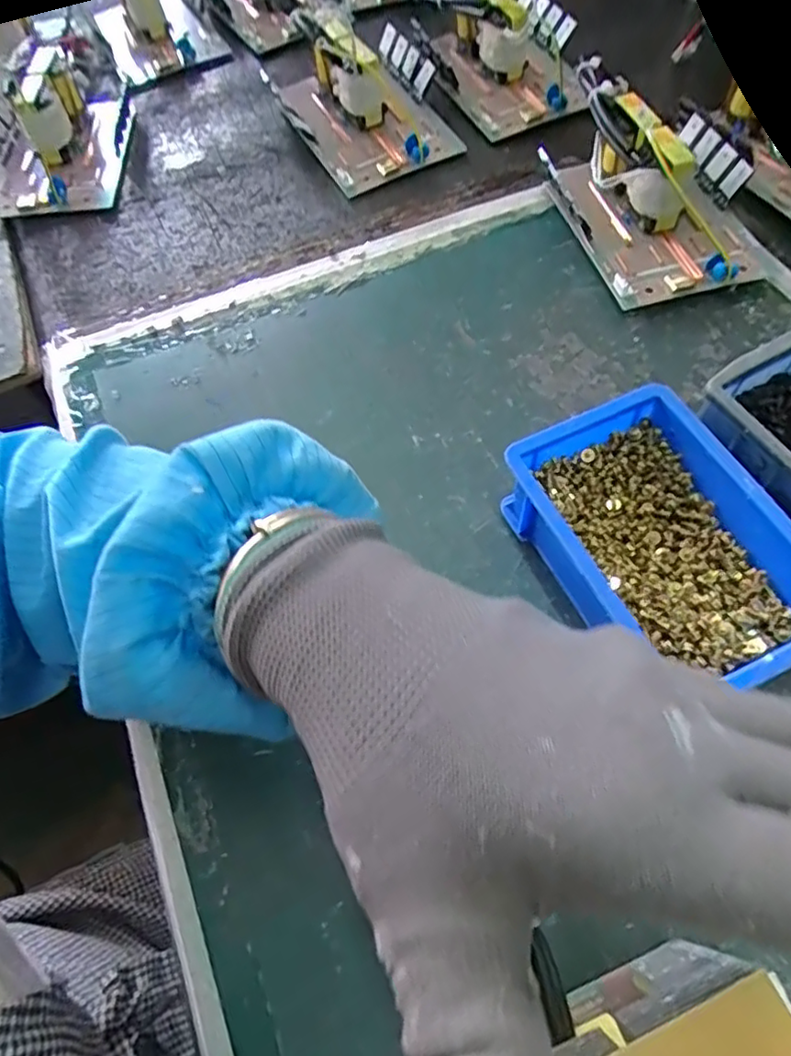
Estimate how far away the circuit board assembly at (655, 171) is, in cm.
44.0
